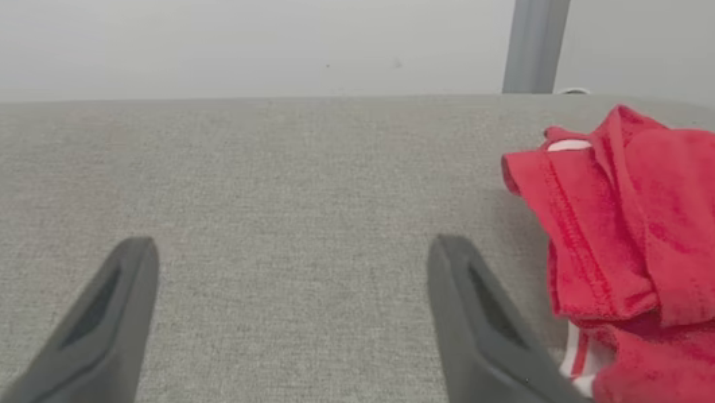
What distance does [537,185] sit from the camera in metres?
0.30

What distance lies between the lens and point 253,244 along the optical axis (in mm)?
309

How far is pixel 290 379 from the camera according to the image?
250 mm

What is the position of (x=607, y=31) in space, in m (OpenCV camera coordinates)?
(0.244, -0.167, 0.671)

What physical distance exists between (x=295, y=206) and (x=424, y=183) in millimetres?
73

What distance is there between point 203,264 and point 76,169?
0.12 meters

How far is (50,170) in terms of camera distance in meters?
0.35

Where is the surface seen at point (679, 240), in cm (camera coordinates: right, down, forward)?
(11.8, 1.4, 26.3)

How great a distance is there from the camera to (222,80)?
63.1cm

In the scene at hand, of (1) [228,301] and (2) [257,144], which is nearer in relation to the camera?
(1) [228,301]

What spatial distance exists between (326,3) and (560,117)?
0.839ft

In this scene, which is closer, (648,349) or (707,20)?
(648,349)

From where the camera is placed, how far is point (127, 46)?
0.60 m

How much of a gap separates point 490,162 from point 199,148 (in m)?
0.17

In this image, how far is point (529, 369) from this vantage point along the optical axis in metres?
0.08

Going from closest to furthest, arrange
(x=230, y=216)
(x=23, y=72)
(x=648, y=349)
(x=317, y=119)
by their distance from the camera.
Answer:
1. (x=648, y=349)
2. (x=230, y=216)
3. (x=317, y=119)
4. (x=23, y=72)

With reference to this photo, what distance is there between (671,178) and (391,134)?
0.534 feet

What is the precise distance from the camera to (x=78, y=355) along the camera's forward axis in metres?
0.08

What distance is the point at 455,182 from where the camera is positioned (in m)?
0.37

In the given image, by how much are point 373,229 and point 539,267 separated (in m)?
0.07

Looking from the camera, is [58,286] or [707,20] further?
[707,20]

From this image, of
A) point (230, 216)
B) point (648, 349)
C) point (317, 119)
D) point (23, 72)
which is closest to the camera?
point (648, 349)

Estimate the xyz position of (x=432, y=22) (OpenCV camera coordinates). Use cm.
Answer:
(7.1, -16.8, 62.5)
